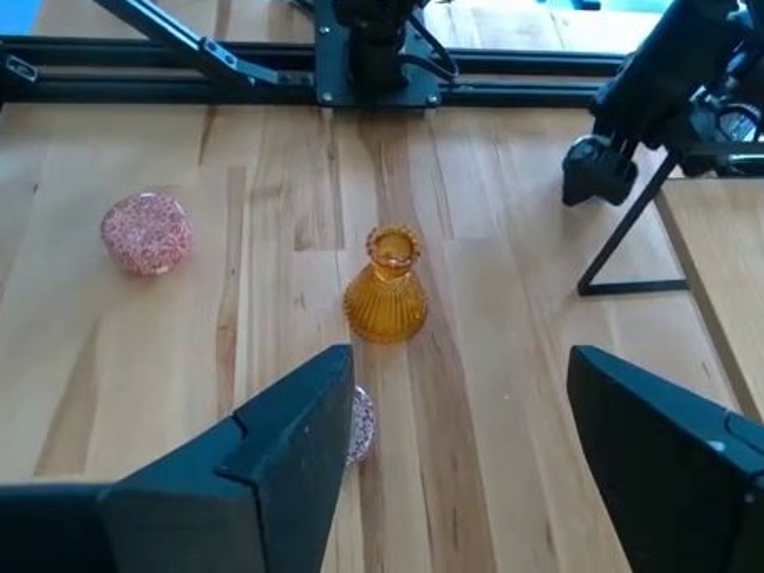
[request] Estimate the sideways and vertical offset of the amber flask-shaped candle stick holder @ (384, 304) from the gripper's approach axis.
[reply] left: 3.8 cm, down: 11.5 cm
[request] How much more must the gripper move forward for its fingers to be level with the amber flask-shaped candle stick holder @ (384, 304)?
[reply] 28.8 cm
